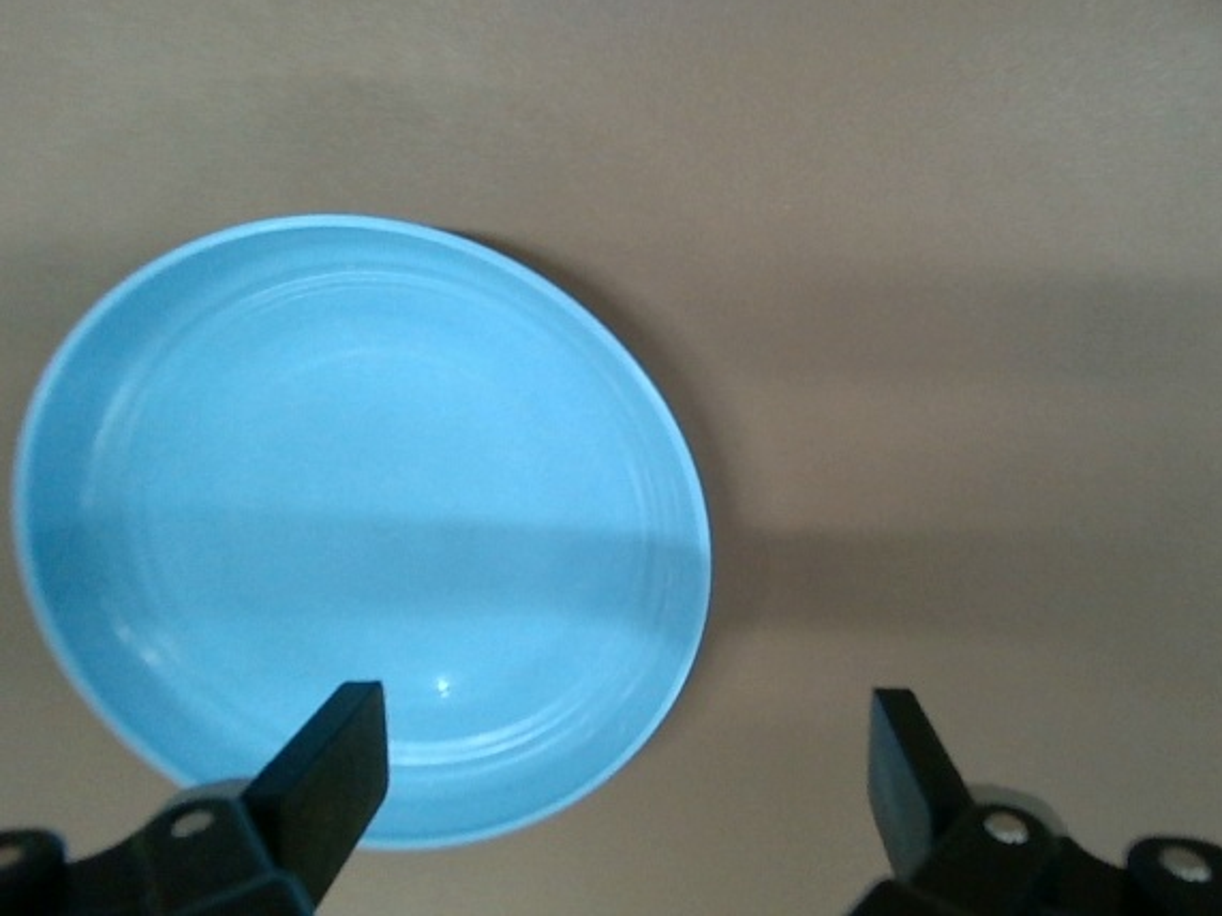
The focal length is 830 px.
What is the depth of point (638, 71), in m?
0.226
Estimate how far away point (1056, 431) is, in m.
0.252
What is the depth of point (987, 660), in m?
0.272
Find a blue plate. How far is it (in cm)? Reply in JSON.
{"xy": [330, 450], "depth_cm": 24.8}
